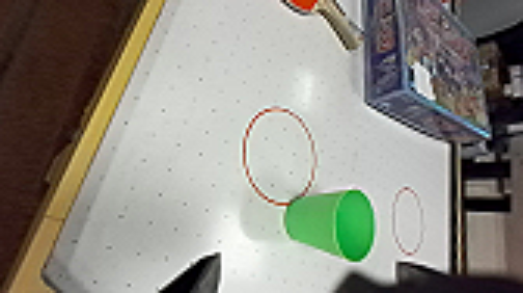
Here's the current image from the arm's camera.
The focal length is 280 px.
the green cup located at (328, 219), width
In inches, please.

2.3 in.

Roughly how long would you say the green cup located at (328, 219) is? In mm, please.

100 mm.

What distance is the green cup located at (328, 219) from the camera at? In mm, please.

289 mm.

